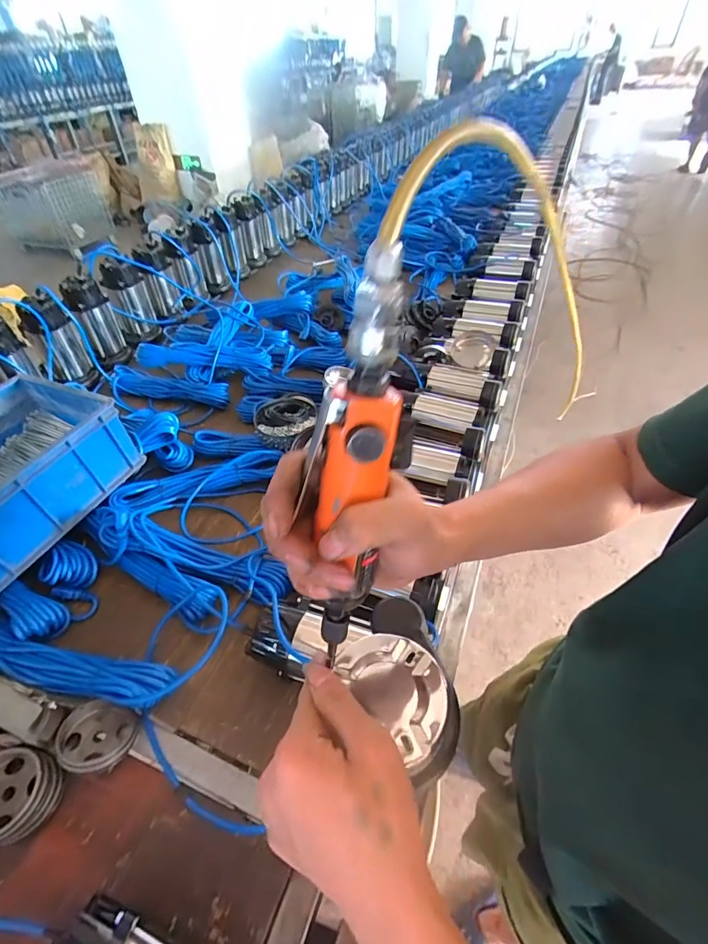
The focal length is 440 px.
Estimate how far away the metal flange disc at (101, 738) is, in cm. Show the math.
Opposite edges: (54, 738), (136, 738)
Actual size parallel to the image plane ~ 10.7 cm
Apparent size = 136 - 54 = 82 px
Distance from the camera = focal length * actual size / apparent size = 440 * 10.7 / 82 = 57.4 cm
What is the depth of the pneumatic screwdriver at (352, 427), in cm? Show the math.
Opposite edges: (397, 242), (331, 665)
Actual size parallel to the image plane ~ 23.0 cm
Apparent size = sqrt((397 - 331)**2 + (665 - 242)**2) = 428 px
Distance from the camera = focal length * actual size / apparent size = 440 * 23.0 / 428 = 23.6 cm
